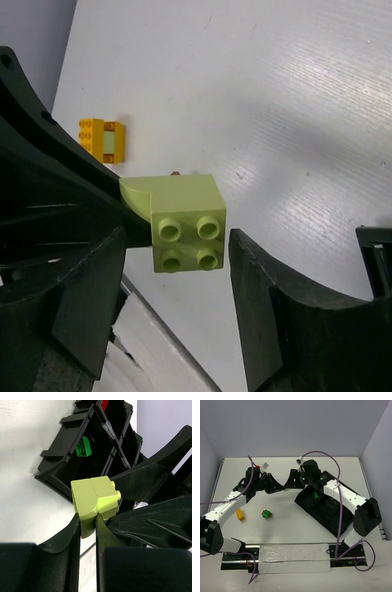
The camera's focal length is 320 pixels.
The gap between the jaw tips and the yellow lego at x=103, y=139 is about 34.0 cm.
